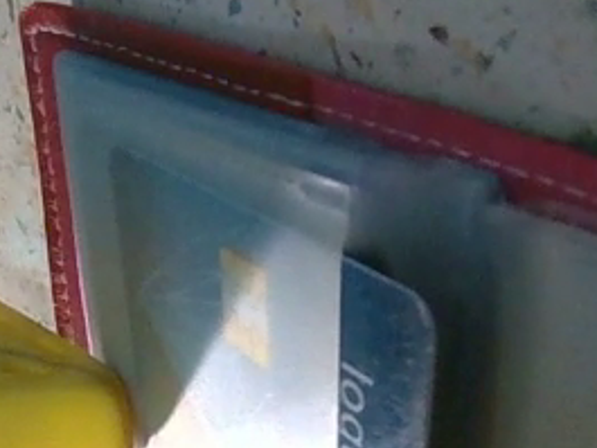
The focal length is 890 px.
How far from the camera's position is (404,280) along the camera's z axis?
0.255 ft

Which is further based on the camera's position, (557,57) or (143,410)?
(143,410)

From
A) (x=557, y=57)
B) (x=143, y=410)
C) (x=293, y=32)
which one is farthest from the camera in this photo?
(x=143, y=410)

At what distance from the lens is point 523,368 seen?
7.4 centimetres

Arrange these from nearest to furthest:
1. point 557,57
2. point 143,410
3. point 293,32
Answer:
point 557,57 → point 293,32 → point 143,410

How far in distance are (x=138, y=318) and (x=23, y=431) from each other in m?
0.021

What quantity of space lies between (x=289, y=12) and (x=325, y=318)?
3.1 centimetres

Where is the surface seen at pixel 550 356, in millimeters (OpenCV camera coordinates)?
(21, 11, 71)

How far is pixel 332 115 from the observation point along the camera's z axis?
0.089 meters

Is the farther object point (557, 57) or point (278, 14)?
point (278, 14)

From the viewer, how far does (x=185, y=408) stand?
0.377 feet

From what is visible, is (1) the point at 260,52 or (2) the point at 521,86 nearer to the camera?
(2) the point at 521,86

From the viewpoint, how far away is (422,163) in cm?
7.8

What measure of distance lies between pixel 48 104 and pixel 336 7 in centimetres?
6.0

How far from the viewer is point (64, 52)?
12.0 cm

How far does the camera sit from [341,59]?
8.9cm

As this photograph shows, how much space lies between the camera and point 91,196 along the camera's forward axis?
12.0 centimetres

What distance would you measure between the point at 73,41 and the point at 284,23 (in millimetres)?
43

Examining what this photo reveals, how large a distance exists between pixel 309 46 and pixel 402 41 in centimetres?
1.3

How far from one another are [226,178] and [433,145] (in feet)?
0.081

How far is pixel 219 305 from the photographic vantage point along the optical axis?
0.101 meters

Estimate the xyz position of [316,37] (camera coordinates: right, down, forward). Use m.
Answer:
(0.002, -0.018, 0.091)

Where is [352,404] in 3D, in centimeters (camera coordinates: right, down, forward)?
(0.5, 1.7, 8.3)
